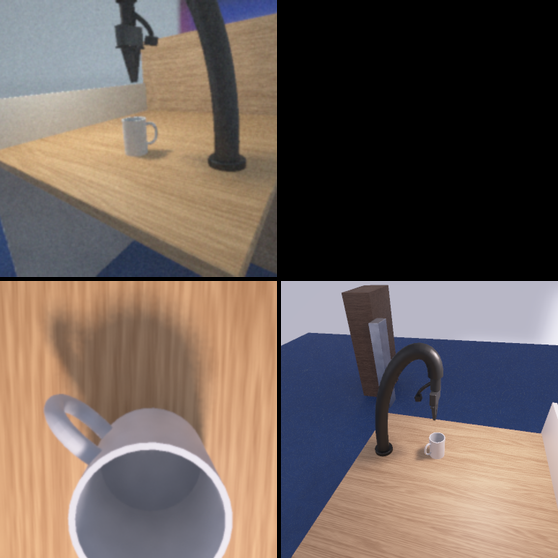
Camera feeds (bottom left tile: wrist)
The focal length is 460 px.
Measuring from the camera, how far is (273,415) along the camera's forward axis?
0.304 metres

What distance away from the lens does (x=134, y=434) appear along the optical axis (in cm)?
22.2

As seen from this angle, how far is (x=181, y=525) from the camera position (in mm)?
273

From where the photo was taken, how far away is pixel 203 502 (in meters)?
0.269
